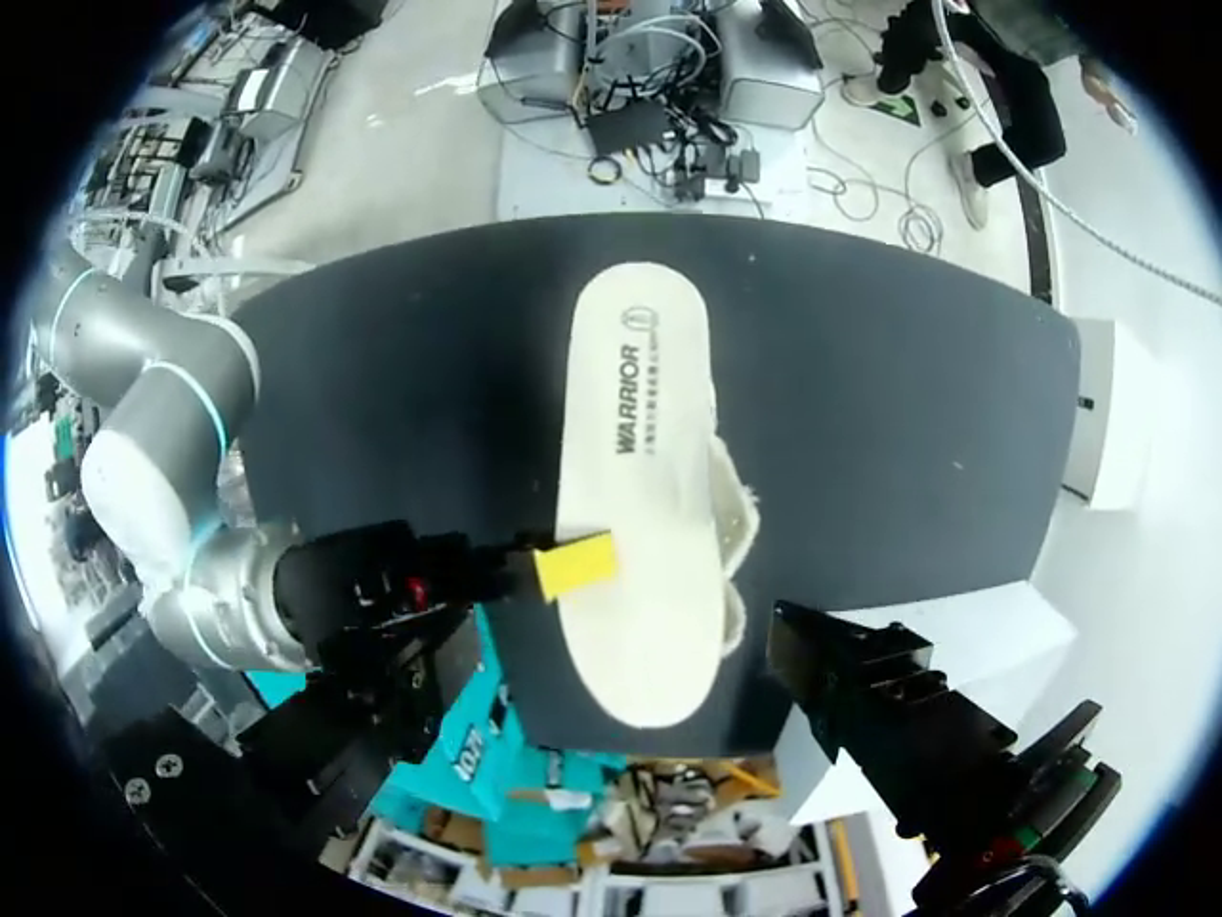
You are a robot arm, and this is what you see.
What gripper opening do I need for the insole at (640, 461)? ~7.1 cm.
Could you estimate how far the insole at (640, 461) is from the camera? ~18.8 cm.
